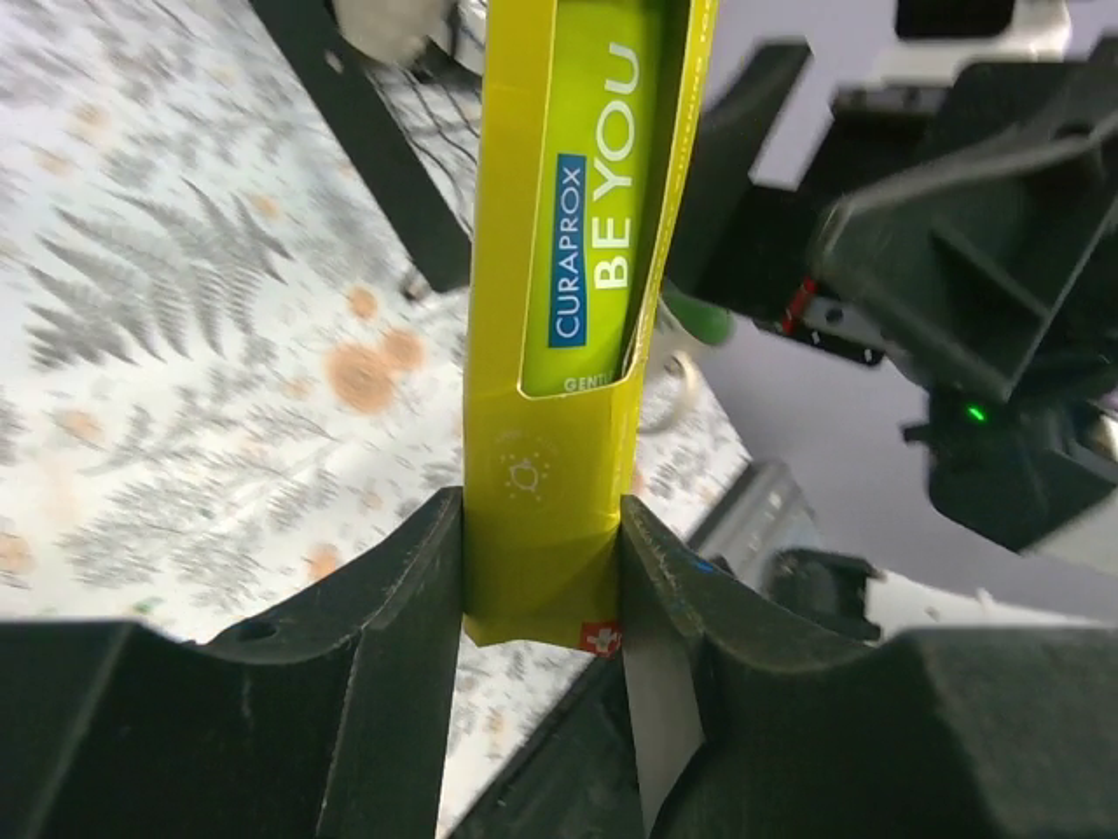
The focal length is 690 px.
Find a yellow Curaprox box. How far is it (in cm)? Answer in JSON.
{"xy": [591, 97], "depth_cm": 10.8}
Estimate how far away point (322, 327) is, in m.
0.416
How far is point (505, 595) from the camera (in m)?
0.133
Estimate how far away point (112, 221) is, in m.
0.352
